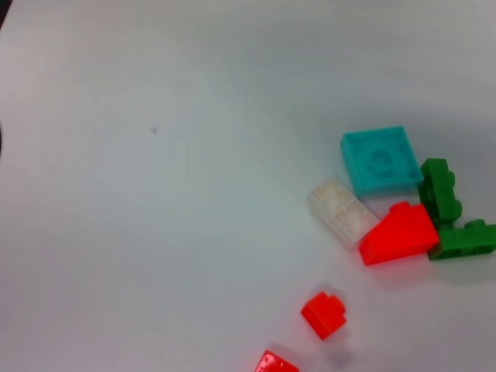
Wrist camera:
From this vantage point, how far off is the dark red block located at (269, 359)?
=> about 19.3 cm
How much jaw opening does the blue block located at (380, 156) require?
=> about 3.4 cm
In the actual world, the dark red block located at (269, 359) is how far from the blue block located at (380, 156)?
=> about 10.9 cm
